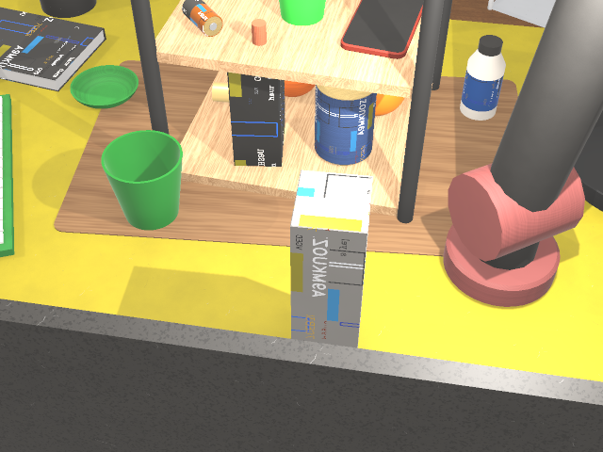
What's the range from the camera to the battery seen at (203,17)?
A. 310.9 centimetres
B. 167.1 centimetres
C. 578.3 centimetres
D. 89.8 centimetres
D

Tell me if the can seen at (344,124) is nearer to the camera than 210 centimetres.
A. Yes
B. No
A

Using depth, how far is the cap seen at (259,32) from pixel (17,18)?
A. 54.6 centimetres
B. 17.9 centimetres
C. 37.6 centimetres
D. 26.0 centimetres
A

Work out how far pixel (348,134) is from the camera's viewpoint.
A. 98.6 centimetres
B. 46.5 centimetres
A

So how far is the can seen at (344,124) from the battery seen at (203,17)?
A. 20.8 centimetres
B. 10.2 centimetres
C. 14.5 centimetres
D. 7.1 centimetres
A

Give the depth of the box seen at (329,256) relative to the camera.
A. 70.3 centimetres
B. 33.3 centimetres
A

